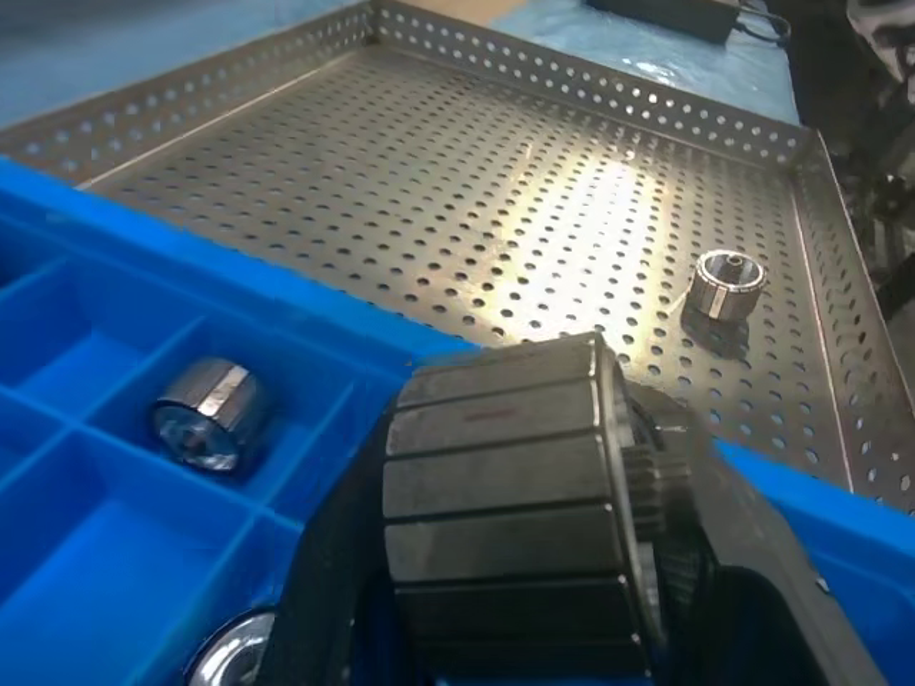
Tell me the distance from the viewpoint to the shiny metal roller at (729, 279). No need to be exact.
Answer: 12in.
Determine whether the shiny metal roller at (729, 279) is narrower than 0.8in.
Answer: No.
